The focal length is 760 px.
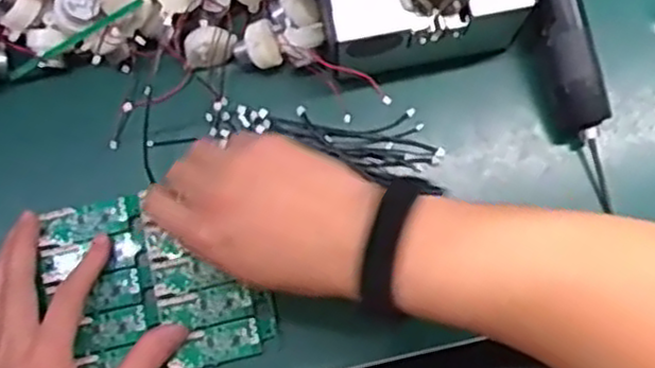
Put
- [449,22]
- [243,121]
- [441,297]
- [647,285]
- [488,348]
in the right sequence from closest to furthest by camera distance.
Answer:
[647,285], [441,297], [449,22], [243,121], [488,348]

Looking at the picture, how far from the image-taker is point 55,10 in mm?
496

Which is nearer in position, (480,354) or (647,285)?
(647,285)

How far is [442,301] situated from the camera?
36.6 cm

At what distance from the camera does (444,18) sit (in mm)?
459

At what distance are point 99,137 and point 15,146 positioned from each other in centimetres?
6.1

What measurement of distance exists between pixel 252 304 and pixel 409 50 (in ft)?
0.635

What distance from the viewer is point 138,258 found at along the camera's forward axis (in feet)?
1.646

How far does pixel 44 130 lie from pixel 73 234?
0.080m

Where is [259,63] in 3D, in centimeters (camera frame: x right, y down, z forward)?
(-4.6, -8.2, 50.9)

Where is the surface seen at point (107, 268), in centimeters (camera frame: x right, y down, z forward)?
(-14.4, 5.5, 49.7)

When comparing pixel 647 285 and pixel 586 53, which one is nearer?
pixel 647 285

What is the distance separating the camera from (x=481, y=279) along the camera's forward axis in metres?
0.355

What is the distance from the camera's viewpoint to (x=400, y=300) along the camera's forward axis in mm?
375

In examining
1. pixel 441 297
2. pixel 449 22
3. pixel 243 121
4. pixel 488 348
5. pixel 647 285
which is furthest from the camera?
pixel 488 348

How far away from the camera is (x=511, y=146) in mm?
526

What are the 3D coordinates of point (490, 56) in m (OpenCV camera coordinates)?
(0.116, -0.091, 0.536)

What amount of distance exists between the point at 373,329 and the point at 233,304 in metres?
0.092

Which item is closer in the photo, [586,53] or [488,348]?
[586,53]

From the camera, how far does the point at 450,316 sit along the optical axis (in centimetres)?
36.6

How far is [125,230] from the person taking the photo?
507 mm

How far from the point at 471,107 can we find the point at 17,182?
1.054 ft

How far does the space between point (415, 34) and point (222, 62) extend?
0.450 feet
